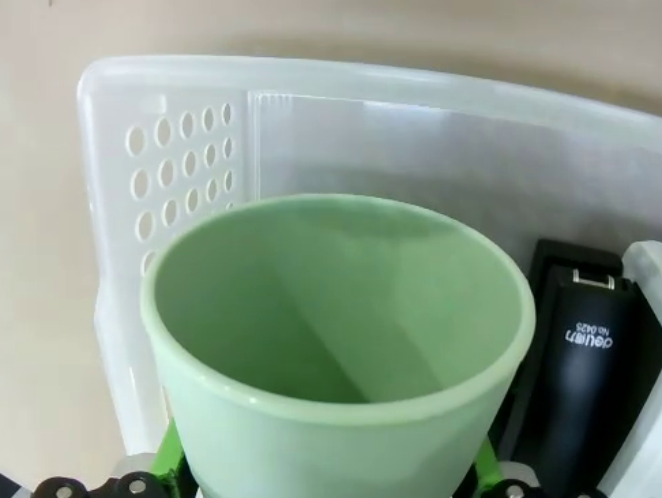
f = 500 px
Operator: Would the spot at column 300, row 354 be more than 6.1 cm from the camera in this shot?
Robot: Yes.
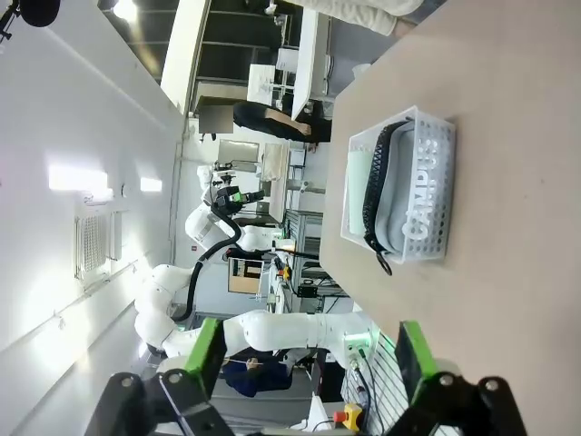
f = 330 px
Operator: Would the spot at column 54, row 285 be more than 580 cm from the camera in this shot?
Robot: No.
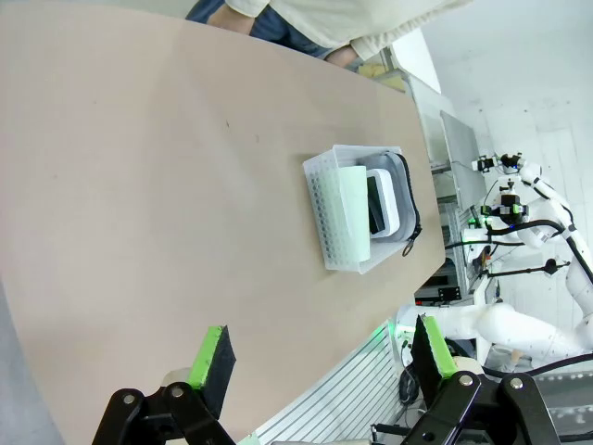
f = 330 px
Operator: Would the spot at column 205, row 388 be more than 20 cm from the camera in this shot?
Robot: No.
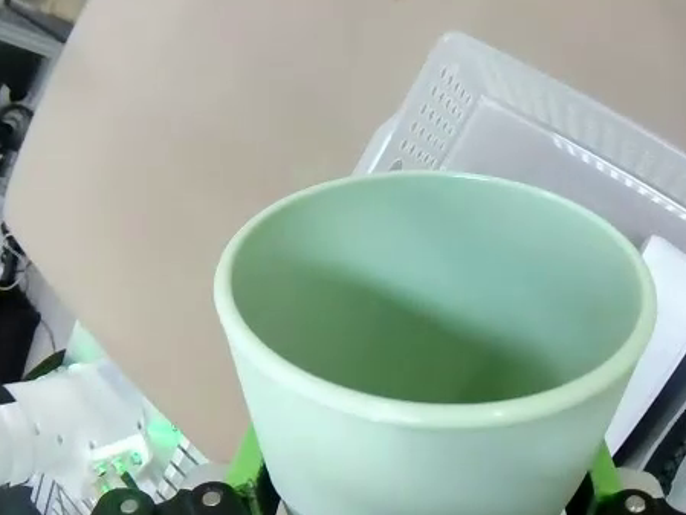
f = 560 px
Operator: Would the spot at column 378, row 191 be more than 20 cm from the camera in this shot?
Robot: No.
